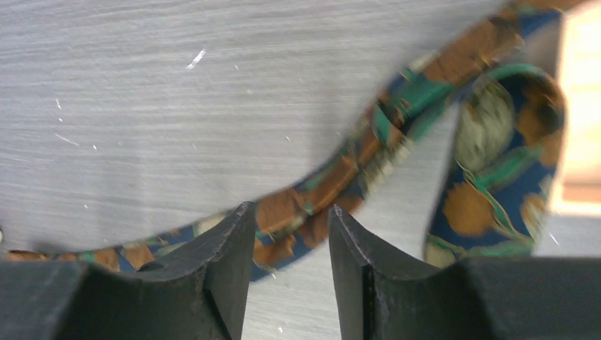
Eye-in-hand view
Robot, how far are your fingertips from the fabric at (504, 95)? No need to be exact.
Answer: The gap between the jaw tips and the fabric at (504, 95) is about 0.15 metres.
